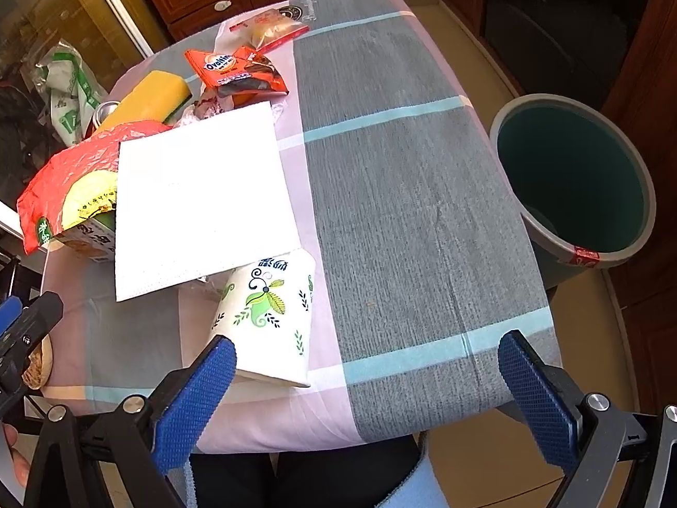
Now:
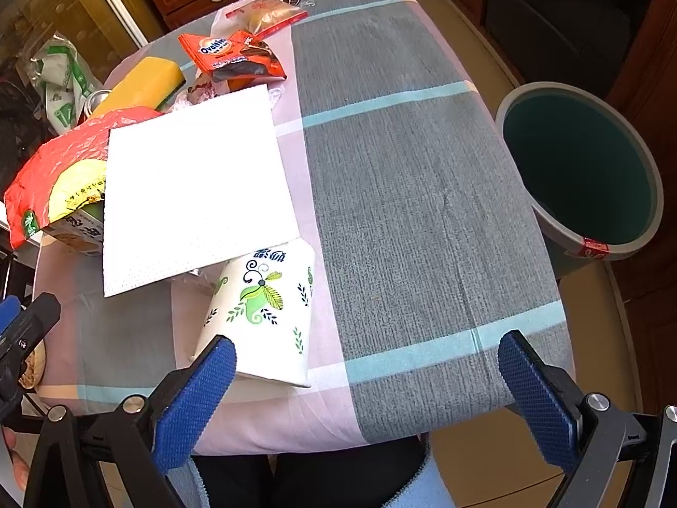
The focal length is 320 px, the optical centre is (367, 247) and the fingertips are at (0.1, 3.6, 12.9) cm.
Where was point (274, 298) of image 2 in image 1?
[277, 304]
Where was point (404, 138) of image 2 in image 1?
[400, 154]
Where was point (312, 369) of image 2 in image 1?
[312, 370]
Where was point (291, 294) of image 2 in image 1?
[293, 300]
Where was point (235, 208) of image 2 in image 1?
[240, 220]
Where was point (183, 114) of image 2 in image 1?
[190, 129]
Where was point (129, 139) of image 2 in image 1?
[139, 152]
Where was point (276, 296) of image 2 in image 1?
[279, 301]
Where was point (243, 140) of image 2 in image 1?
[248, 155]
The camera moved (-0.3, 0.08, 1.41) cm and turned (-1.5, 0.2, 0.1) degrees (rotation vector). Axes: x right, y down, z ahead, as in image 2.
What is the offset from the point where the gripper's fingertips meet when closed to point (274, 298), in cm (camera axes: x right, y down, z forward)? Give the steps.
In image 1: (277, 304)
Lens distortion: small
With the camera's turn undone = (277, 304) rotated by (1.5, -0.2, -0.1) degrees = (276, 296)
Disparity in x = 276 - 274 = 2 px, too small to triangulate
Depth: about 15.3 cm
Right of the camera: about -4.6 cm
Down from the camera: about 2.5 cm
Offset = (right, down, depth) - fingertips = (-4.6, 2.5, 15.3) - (0.1, 3.6, 12.9) = (-4.7, -1.1, 2.4) cm
Is that point where the fingertips would close? no
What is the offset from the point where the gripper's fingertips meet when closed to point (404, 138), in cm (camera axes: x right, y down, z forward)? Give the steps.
In image 1: (400, 154)
Lens distortion: small
With the camera's turn undone = (400, 154) rotated by (1.5, -0.2, -0.1) degrees = (399, 145)
Disparity in y = 145 - 138 = 7 px, too small to triangulate
Depth: about 24.6 cm
Right of the camera: about 2.9 cm
Down from the camera: about -8.8 cm
Offset = (right, down, depth) - fingertips = (2.9, -8.8, 24.6) - (0.1, 3.6, 12.9) = (2.8, -12.4, 11.7) cm
Is that point where the fingertips would close? no
